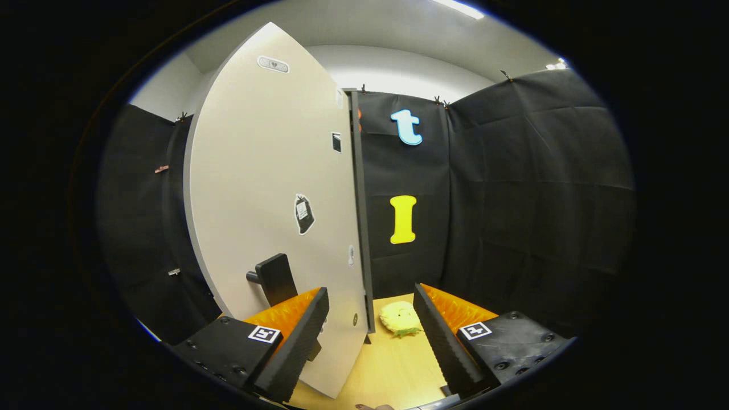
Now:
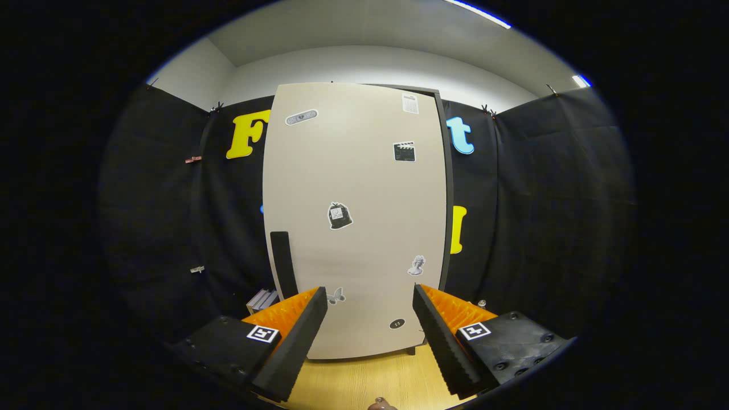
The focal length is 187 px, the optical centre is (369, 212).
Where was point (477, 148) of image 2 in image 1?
[426, 139]
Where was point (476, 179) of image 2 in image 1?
[426, 168]
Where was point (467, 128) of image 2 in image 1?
[415, 120]
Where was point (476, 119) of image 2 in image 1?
[427, 110]
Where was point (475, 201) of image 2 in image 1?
[426, 190]
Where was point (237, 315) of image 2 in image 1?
[214, 314]
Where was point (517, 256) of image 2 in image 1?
[475, 243]
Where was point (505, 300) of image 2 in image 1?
[469, 287]
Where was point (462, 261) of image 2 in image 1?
[418, 250]
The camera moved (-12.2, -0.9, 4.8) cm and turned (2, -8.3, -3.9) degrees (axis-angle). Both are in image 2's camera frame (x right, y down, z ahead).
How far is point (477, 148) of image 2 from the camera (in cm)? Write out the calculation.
Match in image 1: (426, 139)
Lens distortion: too large to triangulate
Depth by eye ~ 91.1 cm
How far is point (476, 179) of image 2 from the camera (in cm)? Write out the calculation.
Match in image 1: (426, 168)
Lens distortion: too large to triangulate
Depth by eye ~ 93.0 cm
